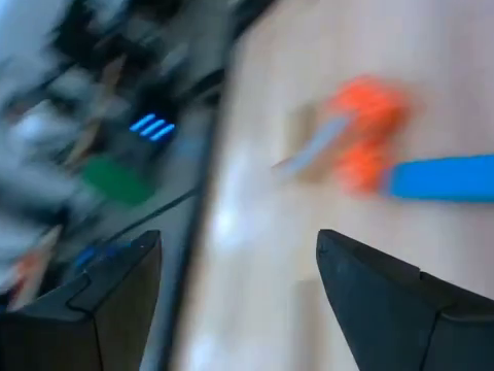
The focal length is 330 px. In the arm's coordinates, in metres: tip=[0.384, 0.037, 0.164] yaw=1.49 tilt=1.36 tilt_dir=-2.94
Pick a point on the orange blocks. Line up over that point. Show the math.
Orange blocks: at (367, 130)
Going straight down, the gripper lands at: (470, 366)
Gap right in the image ≈ 0.032 m (as if seen from straight overhead; perspective puts the point's pixel left of the landing spot)
Gap up in the image ≈ 0.158 m
Image right, in the arm's axes = (cos(yaw), sin(yaw)) = (cos(1.49), sin(1.49)) = (0.081, 0.997)
Image up, in the arm's axes = (-sin(yaw), cos(yaw)) = (-0.997, 0.081)
Move = gap right · image right + gap up · image up = 0.032 · (0.081, 0.997) + 0.158 · (-0.997, 0.081) = (-0.155, 0.045) m
Goal = tip + move = (0.384, 0.037) + (-0.155, 0.045) = (0.229, 0.082) m
Length of the move = √((-0.155)² + 0.045²) = 0.161 m
Lined up to begin with (within 0.02 m)? 0.161 ≥ 0.02, so no
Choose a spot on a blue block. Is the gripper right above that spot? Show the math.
Blue block: at (462, 177)
Going straight down, the gripper lands at: (470, 366)
Gap right in the image ≈ 0.057 m (as if seen from straight overhead; perspective puts the point's pixel left of the landing spot)
Gap up in the image ≈ 0.081 m
Image right, in the arm's axes = (cos(yaw), sin(yaw)) = (cos(1.49), sin(1.49)) = (0.081, 0.997)
Image up, in the arm's axes = (-sin(yaw), cos(yaw)) = (-0.997, 0.081)
Move = gap right · image right + gap up · image up = 0.057 · (0.081, 0.997) + 0.081 · (-0.997, 0.081) = (-0.076, 0.063) m
Goal = tip + move = (0.384, 0.037) + (-0.076, 0.063) = (0.308, 0.100) m
Length of the move = √((-0.076)² + 0.063²) = 0.099 m
Lined up (within 0.02 m)? 0.099 ≥ 0.02, so no
